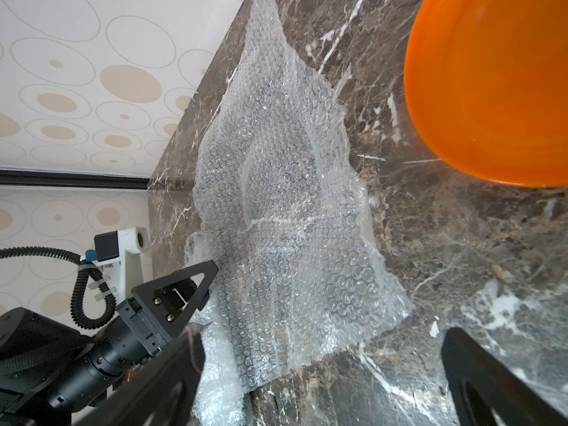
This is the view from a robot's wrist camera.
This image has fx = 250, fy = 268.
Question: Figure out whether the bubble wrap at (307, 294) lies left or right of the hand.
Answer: Left

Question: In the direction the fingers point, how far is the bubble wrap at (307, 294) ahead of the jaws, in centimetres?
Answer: Roughly 14.2 cm

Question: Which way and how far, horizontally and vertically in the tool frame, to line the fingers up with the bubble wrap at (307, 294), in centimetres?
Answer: 1.8 cm to the left, 12.2 cm down

